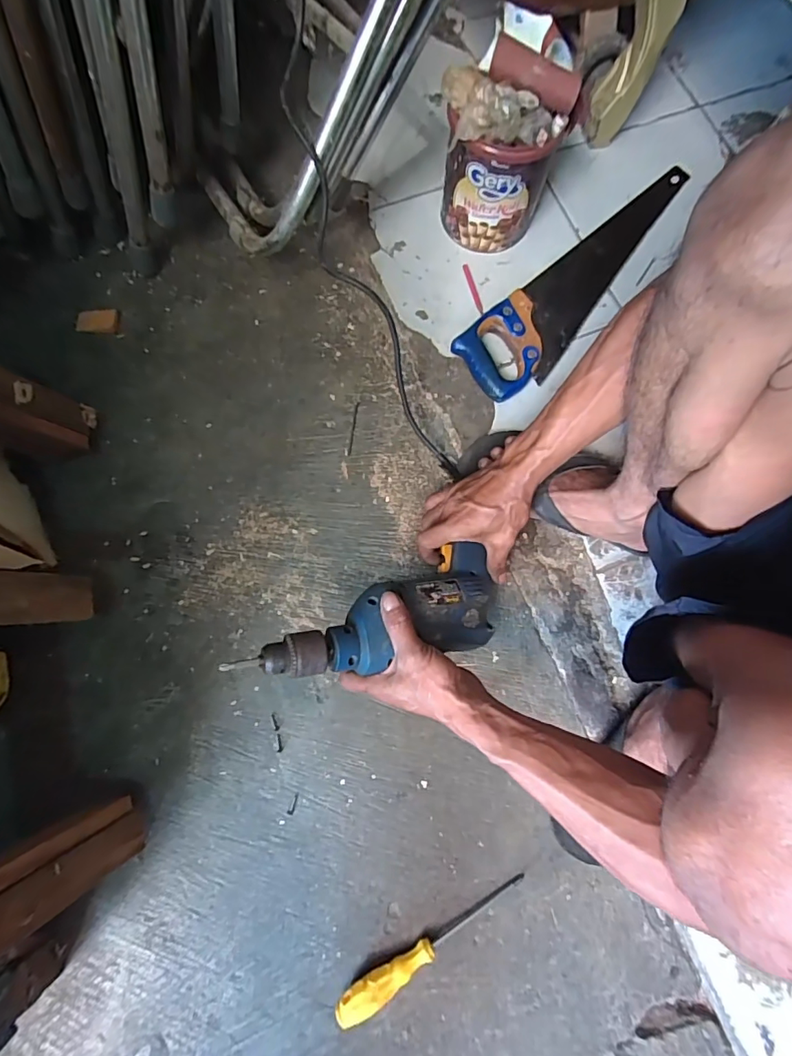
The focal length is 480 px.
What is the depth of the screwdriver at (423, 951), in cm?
50.2
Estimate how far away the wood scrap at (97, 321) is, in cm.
64.3
